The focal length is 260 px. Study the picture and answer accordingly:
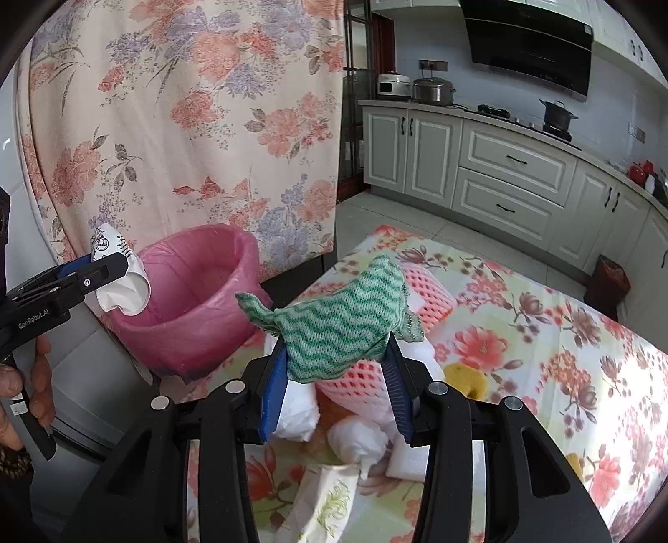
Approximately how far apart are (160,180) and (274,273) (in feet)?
1.189

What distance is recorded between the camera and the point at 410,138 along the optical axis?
1510mm

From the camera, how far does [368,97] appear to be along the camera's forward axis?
1844mm

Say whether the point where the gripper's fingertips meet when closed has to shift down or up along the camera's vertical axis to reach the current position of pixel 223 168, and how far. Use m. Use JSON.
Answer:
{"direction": "up", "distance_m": 0.235}

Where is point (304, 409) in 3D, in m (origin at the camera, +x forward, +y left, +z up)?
(0.202, 0.027, -0.116)

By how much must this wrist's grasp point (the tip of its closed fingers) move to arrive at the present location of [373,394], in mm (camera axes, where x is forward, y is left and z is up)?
(61, -30, -58)

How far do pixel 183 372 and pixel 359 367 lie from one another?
0.805 ft

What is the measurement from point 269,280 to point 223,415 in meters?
0.591

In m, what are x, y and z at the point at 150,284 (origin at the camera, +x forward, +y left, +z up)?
(0.378, 0.333, -0.015)

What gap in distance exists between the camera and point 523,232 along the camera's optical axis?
4.223ft

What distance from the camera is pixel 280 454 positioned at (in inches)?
8.12

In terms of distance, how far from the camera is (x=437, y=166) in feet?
4.913

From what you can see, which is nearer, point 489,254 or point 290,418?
point 290,418

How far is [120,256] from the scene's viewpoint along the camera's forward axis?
0.454ft

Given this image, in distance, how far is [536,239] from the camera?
1.240m

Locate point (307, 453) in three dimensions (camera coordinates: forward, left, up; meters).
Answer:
(0.207, 0.028, -0.173)

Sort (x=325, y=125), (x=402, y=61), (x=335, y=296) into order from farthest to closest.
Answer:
(x=402, y=61), (x=325, y=125), (x=335, y=296)

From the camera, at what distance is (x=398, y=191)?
6.020 ft

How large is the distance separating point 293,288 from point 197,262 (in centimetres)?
33.7

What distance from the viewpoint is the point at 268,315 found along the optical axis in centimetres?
12.0

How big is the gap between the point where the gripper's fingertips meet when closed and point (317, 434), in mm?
154

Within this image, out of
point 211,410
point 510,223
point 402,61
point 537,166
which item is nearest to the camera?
point 211,410

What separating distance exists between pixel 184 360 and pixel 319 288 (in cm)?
21.7

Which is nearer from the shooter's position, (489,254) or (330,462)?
(330,462)

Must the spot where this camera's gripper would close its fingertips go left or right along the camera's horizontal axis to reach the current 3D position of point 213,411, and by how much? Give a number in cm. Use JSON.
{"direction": "left", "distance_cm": 3.8}

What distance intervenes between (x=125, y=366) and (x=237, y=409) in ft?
1.685

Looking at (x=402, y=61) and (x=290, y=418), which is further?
(x=402, y=61)
